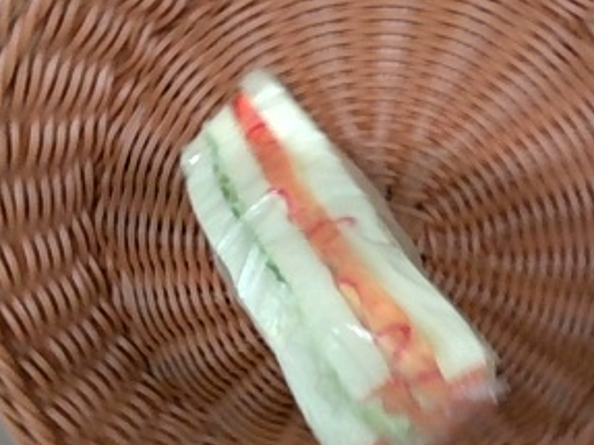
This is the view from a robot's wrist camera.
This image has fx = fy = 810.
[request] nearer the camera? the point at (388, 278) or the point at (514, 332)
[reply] The point at (388, 278)
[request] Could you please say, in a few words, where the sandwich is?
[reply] In the basket
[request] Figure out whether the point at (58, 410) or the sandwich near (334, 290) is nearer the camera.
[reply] The sandwich near (334, 290)
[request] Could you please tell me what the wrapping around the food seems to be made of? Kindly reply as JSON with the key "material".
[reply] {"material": "clear plastic"}
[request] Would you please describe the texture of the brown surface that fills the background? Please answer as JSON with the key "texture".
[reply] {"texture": "woven, with ridged strands"}
